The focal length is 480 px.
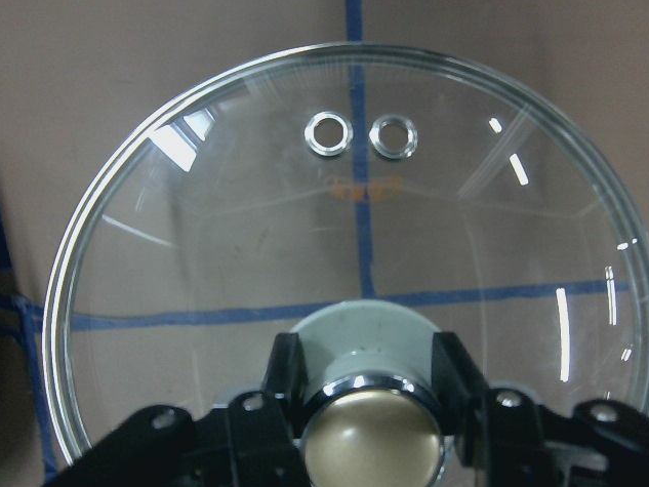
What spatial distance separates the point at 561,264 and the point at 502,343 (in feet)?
0.23

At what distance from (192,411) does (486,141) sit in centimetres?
27.9

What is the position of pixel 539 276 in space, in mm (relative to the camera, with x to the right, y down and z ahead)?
(153, 23, 339)

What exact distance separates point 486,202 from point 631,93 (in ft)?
0.44

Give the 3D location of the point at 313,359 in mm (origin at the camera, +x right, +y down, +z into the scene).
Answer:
(-4, 36, 151)

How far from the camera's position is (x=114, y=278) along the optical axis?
1.081 feet

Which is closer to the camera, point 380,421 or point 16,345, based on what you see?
point 380,421

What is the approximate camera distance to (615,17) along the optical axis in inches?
12.96

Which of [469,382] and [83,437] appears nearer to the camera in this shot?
[469,382]

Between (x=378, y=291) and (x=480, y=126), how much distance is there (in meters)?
0.13

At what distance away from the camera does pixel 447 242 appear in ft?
1.13

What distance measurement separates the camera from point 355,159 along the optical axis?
1.061 ft

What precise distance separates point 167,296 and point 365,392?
24.1 cm

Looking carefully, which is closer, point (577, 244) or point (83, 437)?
point (83, 437)

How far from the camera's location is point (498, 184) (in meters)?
0.33

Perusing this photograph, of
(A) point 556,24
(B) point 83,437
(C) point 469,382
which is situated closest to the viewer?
(C) point 469,382

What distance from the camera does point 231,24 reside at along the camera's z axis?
1.027 feet

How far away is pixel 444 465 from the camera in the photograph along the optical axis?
14.1cm

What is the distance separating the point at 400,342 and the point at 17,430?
0.35m

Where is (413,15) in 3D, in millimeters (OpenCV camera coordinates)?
(60, -153, 320)

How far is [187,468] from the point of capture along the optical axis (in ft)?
0.33

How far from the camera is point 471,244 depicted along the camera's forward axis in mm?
343

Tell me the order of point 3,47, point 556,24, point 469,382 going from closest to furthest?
1. point 469,382
2. point 3,47
3. point 556,24
